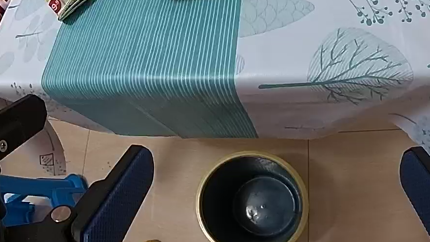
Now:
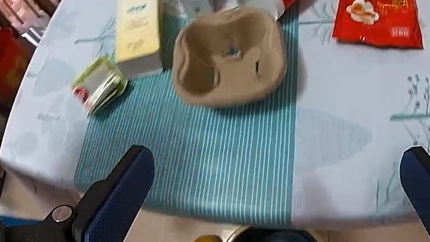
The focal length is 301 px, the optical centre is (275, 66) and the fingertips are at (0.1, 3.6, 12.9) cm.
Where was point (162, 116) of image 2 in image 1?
[123, 9]
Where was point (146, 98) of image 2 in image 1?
out of view
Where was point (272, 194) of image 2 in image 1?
[216, 60]
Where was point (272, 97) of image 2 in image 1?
out of view
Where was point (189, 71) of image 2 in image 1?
out of view
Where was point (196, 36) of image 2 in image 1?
out of view
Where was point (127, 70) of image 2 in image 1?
out of view
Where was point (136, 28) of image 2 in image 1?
out of view
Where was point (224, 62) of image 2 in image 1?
out of view
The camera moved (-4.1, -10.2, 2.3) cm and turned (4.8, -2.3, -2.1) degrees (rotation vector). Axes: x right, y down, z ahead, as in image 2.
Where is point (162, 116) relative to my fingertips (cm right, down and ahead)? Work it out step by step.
Same point in image 1: (123, 9)
Lens distortion: too large to triangulate
Estimated depth ≈ 30.1 cm
Right of the camera ≈ -12.0 cm
Down from the camera ≈ 5.3 cm
From the fingertips = (right, down, depth) - fingertips = (-12.0, 5.3, 30.1) - (0.1, 3.6, 12.9) = (-12.1, 1.7, 17.2) cm
If I closed now, would that point be between the fingertips? no
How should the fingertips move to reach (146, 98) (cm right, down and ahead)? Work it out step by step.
Same point in image 1: out of view, so can't triangulate
Estimated depth ≈ 31.1 cm
Right of the camera ≈ -14.4 cm
Down from the camera ≈ 3.5 cm
From the fingertips = (right, down, depth) - fingertips = (-14.4, 3.5, 31.1) - (0.1, 3.6, 12.9) = (-14.5, -0.1, 18.2) cm
If I closed now, would that point be between the fingertips? no
